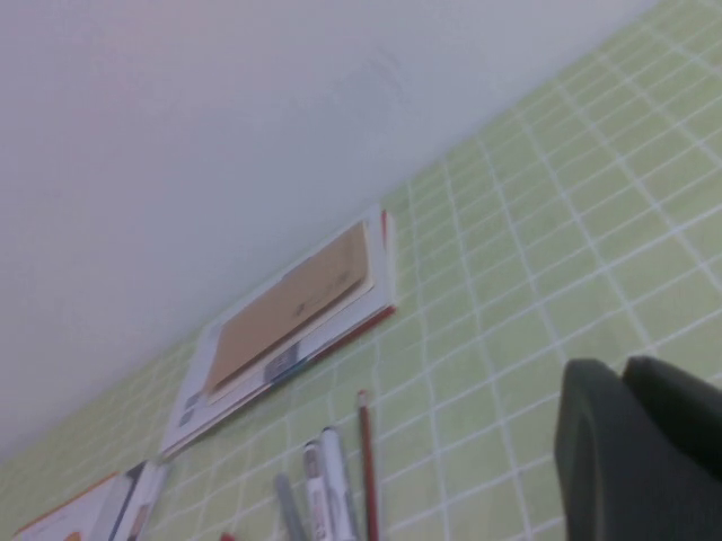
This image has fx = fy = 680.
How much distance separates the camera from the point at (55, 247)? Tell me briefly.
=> 84.5 cm or so.
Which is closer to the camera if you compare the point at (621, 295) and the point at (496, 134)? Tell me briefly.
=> I'd say the point at (621, 295).
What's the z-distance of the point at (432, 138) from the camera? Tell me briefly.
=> 75.7 cm.
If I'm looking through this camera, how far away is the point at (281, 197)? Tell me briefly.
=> Estimated at 80.1 cm.
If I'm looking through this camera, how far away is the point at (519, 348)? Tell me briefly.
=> The depth is 43.9 cm.
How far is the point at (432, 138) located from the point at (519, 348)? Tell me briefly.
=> They're about 37.7 cm apart.
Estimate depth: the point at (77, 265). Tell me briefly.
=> 86.0 cm, roughly.
